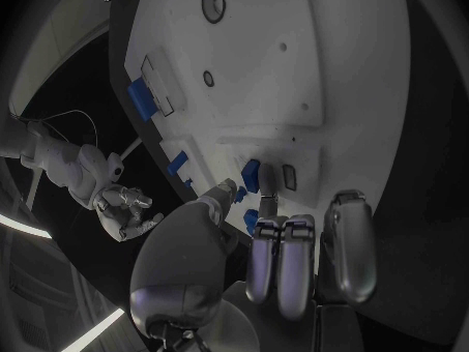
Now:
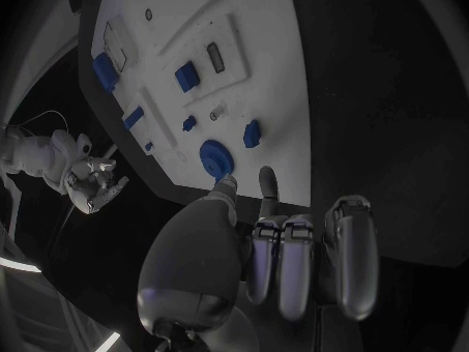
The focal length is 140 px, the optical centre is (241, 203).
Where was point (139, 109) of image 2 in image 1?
[183, 154]
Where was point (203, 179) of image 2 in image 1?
[240, 226]
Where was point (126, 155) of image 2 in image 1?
[158, 163]
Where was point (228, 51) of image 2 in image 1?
[305, 183]
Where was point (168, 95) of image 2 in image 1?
[220, 160]
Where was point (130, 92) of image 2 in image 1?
[173, 128]
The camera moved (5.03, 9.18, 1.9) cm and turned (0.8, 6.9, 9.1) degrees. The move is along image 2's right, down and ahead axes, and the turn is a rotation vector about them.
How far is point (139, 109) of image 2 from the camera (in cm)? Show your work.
In image 1: (183, 154)
Lens distortion: too large to triangulate
Estimated depth ≈ 19.2 cm
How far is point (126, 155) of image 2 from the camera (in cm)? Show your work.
In image 1: (158, 163)
Lens distortion: too large to triangulate
Estimated depth ≈ 45.5 cm
